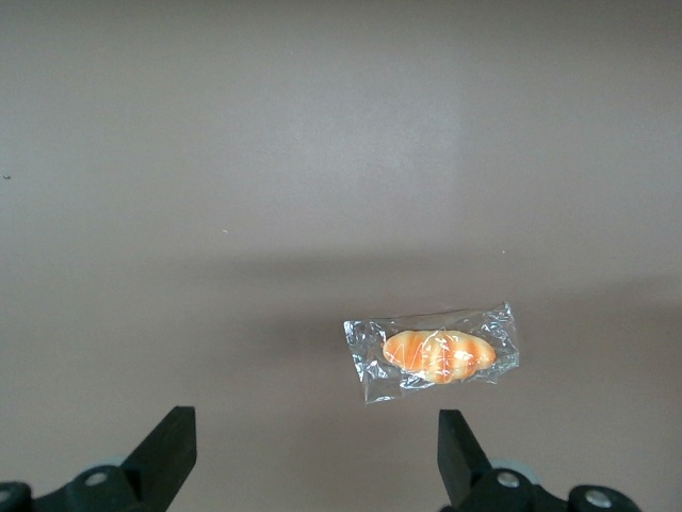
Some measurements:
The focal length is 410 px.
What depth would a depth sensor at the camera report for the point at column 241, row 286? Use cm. 51 cm
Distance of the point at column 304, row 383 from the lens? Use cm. 53 cm
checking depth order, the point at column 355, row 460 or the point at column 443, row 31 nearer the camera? the point at column 443, row 31
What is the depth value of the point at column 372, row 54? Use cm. 46 cm
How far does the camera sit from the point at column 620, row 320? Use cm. 51 cm
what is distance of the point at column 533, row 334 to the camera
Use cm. 51 cm
